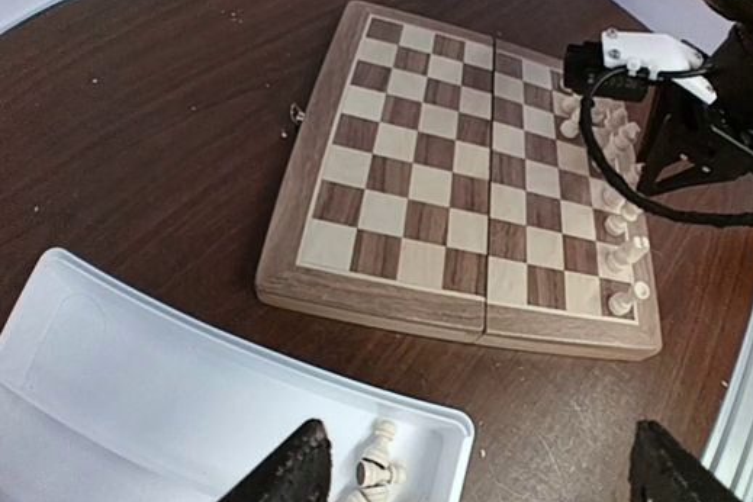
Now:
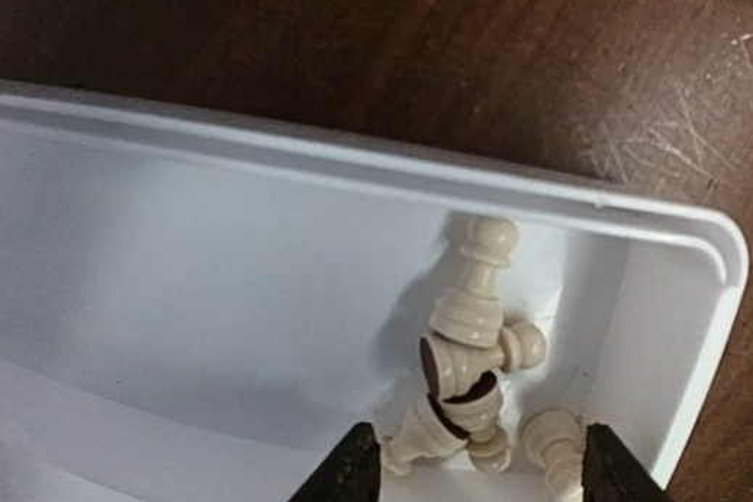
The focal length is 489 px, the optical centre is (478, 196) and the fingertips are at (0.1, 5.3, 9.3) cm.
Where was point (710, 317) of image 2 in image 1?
[460, 452]
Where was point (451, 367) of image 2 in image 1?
[370, 471]
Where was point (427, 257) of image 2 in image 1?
[363, 434]
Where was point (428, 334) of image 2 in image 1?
[362, 459]
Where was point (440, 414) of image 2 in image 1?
[362, 493]
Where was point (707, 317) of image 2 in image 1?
[461, 449]
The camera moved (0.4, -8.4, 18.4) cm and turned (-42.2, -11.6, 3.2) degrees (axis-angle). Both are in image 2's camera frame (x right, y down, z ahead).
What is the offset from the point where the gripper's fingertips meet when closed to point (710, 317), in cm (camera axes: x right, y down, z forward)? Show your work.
In image 1: (460, 452)
Lens distortion: too large to triangulate
Estimated depth: about 8.1 cm
Right of the camera: about 4.3 cm
Down from the camera: about 2.2 cm
Offset = (right, down, depth) - fingertips = (4.3, 2.2, 8.1) - (0.1, 5.3, 9.3) = (4.2, -3.1, -1.2) cm
Would the fingertips close on that exact spot? no
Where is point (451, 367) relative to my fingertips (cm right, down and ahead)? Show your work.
In image 1: (370, 471)
Lens distortion: too large to triangulate
Estimated depth: about 10.1 cm
Right of the camera: about -0.6 cm
Down from the camera: about 3.7 cm
Offset = (right, down, depth) - fingertips = (-0.6, 3.7, 10.1) - (0.1, 5.3, 9.3) = (-0.7, -1.6, 0.8) cm
Would the fingertips close on that exact spot? maybe
